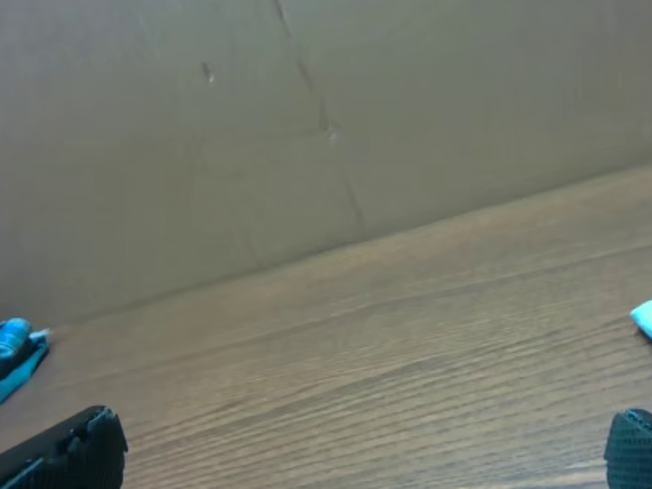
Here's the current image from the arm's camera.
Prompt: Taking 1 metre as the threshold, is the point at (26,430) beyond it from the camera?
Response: Nope

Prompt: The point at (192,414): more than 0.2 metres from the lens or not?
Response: Yep

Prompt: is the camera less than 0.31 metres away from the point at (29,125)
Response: Nope

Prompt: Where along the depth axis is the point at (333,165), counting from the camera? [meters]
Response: Measured from the camera, the point at (333,165) is 0.620 metres away.

